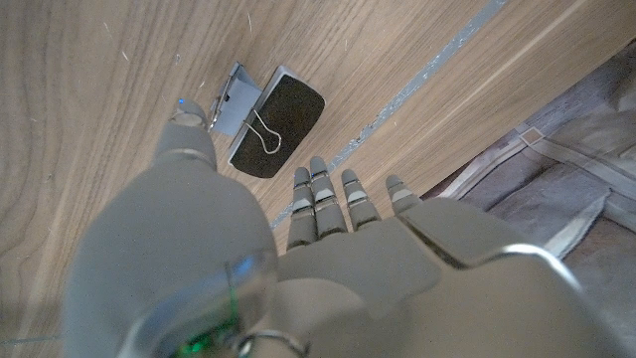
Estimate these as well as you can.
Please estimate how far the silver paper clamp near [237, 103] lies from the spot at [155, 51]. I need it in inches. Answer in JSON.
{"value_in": 2.6}
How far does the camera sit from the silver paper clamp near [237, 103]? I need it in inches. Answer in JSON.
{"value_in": 7.3}
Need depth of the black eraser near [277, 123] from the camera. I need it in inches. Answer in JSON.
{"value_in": 8.4}
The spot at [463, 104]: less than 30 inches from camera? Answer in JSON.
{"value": true}
